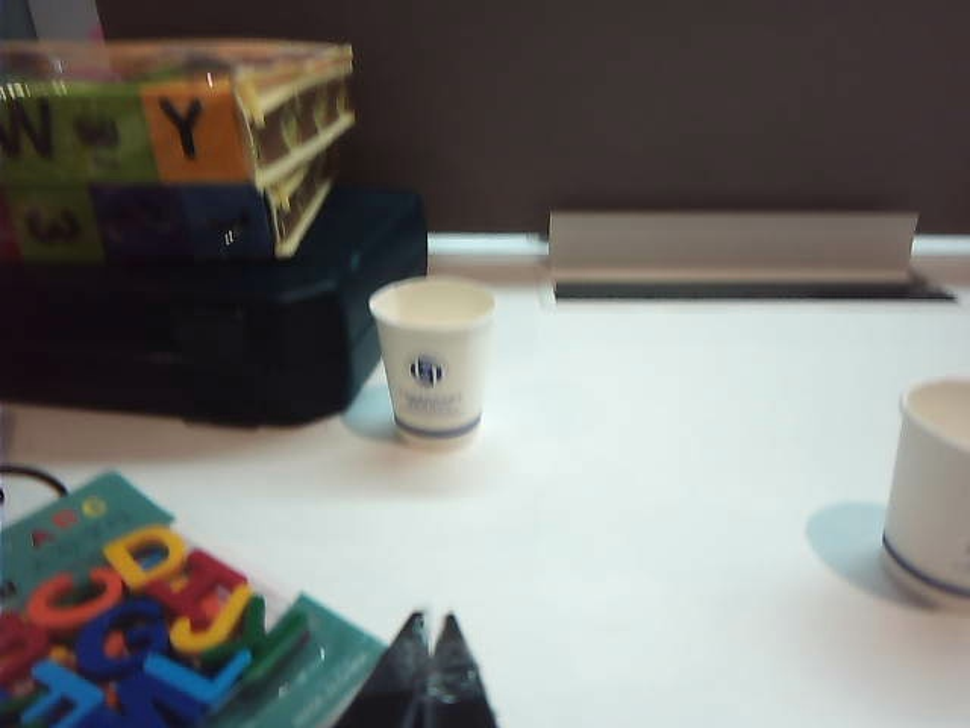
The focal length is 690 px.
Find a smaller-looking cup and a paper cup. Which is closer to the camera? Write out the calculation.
Smaller-looking cup: at (434, 358), depth ≈ 37.5 cm
Paper cup: at (934, 486), depth ≈ 29.0 cm
Comparison: 29.0 < 37.5
Closer: paper cup
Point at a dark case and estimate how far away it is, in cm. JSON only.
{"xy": [197, 326], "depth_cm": 40.5}
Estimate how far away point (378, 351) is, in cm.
50.0
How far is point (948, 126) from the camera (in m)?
0.675
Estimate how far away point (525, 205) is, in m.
0.709
